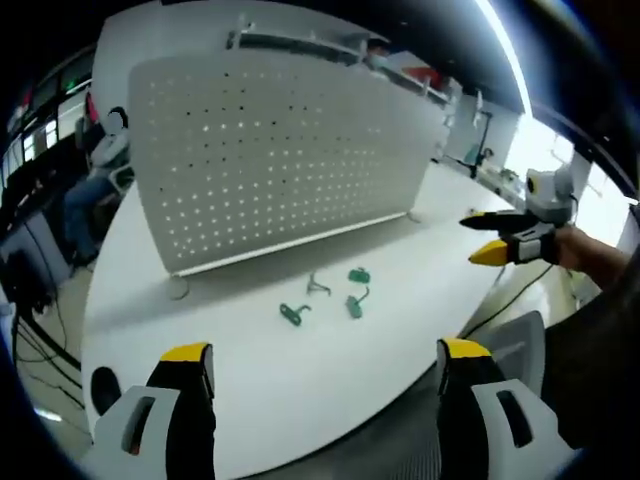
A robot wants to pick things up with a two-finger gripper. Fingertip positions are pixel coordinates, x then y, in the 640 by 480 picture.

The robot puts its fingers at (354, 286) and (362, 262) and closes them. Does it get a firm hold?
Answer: Yes

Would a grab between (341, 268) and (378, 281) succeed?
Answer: Yes

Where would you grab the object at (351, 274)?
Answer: [[346, 270], [373, 280]]

